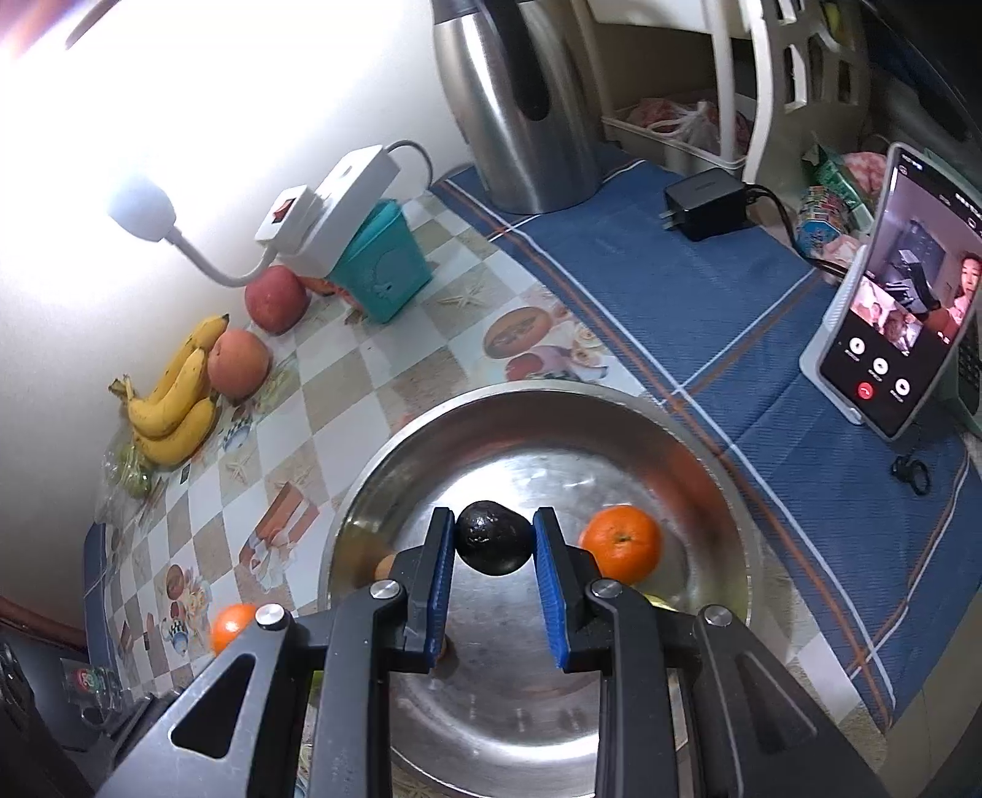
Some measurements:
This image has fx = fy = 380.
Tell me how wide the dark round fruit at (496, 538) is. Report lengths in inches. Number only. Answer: 1.0
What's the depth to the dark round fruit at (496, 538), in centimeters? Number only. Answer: 10.9
